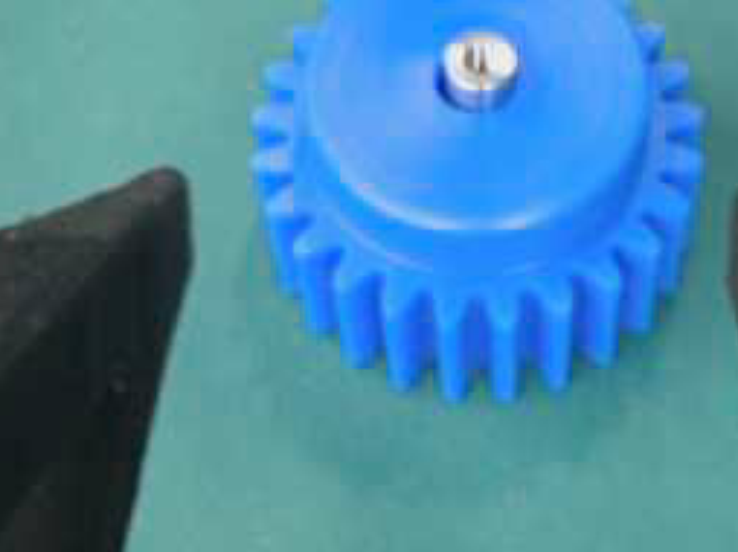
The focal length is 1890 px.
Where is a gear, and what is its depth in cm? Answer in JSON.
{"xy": [475, 164], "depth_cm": 30.9}
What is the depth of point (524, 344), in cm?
32.4
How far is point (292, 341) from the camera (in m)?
0.34
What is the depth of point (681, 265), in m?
0.34
